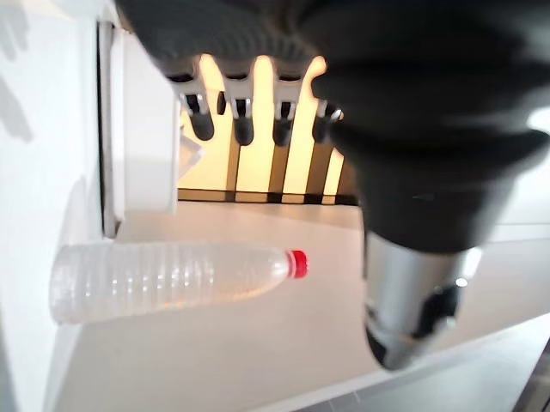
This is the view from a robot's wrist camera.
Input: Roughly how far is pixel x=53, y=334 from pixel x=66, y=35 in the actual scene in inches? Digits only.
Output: 8.7
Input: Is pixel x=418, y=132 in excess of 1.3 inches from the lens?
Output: yes
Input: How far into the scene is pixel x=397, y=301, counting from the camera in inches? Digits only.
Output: 3.6
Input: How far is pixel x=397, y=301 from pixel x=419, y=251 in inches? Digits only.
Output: 0.9
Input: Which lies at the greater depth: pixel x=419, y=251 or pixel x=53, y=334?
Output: pixel x=53, y=334
